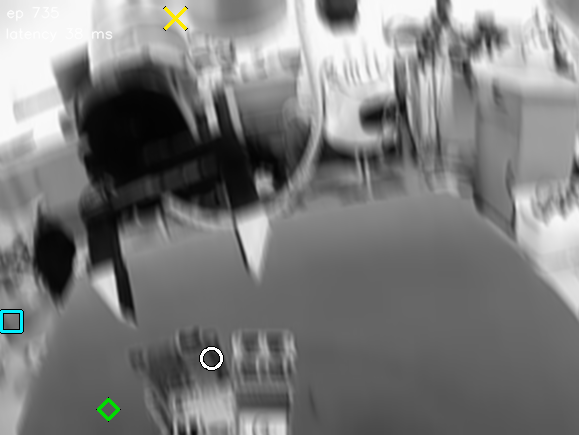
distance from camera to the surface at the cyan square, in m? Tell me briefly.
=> It's roughly 1.36 m from the lens.
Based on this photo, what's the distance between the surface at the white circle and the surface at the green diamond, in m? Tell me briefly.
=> approx 0.23 m
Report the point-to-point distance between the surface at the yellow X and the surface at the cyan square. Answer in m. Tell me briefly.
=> Roughly 1.48 m.
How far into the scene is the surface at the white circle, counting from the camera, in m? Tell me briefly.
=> Its depth is about 0.26 m.
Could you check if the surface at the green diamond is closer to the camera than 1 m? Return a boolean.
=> true
